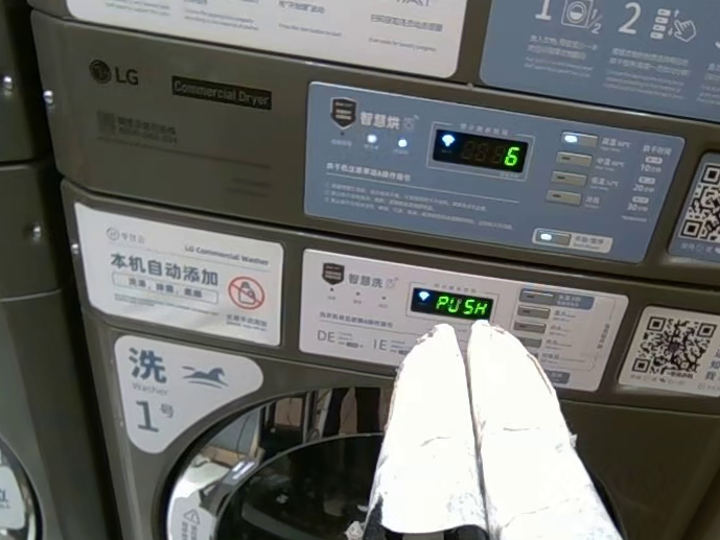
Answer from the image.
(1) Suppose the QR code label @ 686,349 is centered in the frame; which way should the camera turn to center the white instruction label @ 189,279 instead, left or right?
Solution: Left
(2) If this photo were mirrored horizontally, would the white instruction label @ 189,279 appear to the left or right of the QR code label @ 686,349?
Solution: Right
